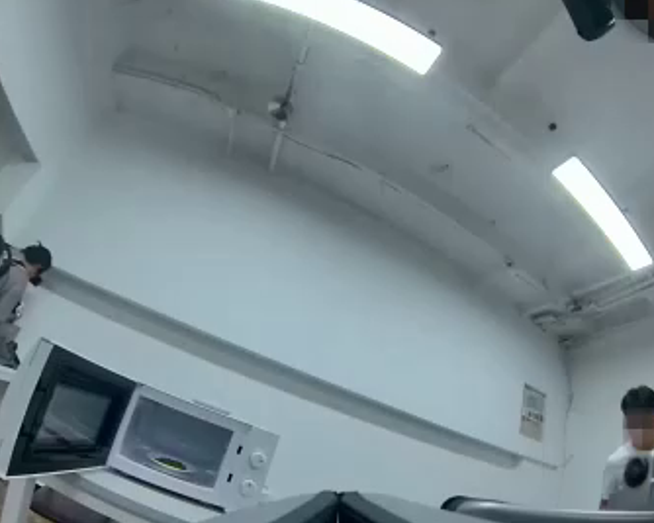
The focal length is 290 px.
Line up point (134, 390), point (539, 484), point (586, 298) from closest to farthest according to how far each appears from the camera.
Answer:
1. point (134, 390)
2. point (539, 484)
3. point (586, 298)

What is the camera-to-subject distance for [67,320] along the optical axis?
1.697 meters

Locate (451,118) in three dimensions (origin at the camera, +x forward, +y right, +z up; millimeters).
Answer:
(2165, 905, 1109)

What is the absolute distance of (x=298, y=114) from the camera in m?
2.491

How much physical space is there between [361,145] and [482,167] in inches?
39.41

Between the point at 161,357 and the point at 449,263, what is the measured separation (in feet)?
8.768

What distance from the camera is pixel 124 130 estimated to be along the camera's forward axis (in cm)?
248.5

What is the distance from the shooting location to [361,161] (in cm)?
252.3

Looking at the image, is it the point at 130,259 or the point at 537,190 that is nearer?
the point at 130,259

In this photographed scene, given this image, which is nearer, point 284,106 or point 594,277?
point 284,106

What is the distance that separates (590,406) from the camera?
2371 mm

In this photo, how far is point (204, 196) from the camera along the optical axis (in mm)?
2371

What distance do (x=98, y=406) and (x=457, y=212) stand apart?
280.9 centimetres

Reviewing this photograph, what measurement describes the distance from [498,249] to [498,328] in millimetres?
802

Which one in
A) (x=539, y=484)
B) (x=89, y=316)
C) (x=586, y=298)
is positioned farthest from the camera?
(x=586, y=298)

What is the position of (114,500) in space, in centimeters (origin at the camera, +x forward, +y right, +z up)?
(41.2, -47.4, -47.7)

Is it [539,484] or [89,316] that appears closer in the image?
[89,316]

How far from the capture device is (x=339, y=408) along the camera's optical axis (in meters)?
1.947

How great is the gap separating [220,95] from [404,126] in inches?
59.15

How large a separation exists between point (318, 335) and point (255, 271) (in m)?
0.666

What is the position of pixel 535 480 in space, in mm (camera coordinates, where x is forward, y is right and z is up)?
(2079, 2208, -2085)

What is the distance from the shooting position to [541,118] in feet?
6.248

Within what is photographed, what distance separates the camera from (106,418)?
53.9 cm
